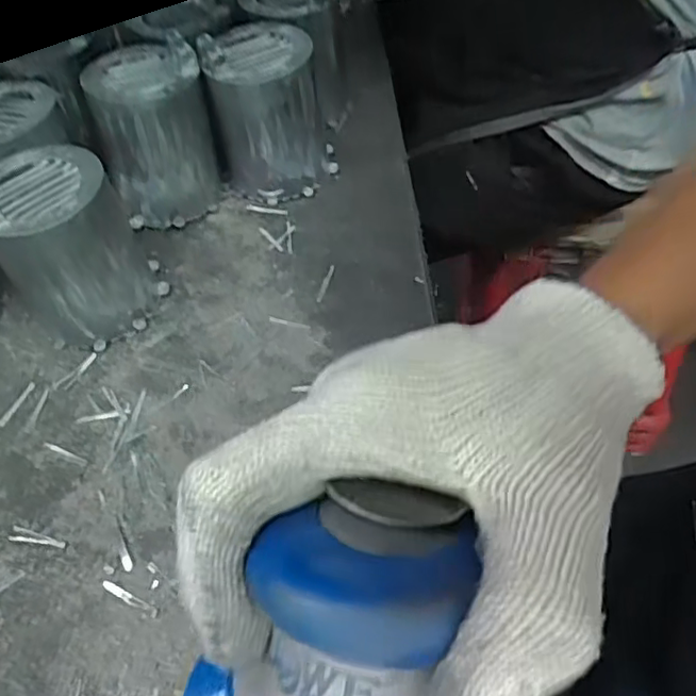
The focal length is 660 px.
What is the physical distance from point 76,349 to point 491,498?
15.29 inches

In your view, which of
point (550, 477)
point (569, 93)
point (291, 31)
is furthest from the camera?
point (569, 93)

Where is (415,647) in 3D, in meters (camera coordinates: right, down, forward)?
(0.015, 0.068, 0.150)

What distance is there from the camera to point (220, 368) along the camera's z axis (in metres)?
0.466

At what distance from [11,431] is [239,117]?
0.285 meters

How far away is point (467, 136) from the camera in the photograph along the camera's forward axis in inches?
31.28

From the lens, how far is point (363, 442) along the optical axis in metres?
0.175

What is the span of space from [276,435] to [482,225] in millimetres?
703

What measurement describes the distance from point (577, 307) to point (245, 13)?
462 mm

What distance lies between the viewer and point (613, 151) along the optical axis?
77.5 centimetres

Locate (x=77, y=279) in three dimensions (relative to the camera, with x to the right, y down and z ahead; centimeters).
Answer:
(-17.8, -4.5, 43.5)

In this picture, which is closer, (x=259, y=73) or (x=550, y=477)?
(x=550, y=477)

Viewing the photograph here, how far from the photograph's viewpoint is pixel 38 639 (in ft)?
1.170

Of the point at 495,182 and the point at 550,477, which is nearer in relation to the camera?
the point at 550,477

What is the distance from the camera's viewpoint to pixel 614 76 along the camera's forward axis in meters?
0.728

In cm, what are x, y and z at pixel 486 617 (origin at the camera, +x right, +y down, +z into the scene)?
(3.1, 5.9, 14.5)

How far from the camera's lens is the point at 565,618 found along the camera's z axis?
13.9 centimetres

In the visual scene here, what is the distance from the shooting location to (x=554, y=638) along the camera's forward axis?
0.453 ft

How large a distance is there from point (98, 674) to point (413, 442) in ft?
0.868

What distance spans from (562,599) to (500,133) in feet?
2.356

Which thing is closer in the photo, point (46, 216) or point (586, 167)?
point (46, 216)

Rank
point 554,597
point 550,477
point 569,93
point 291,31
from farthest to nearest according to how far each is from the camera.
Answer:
1. point 569,93
2. point 291,31
3. point 550,477
4. point 554,597

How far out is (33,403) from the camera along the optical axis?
456 millimetres
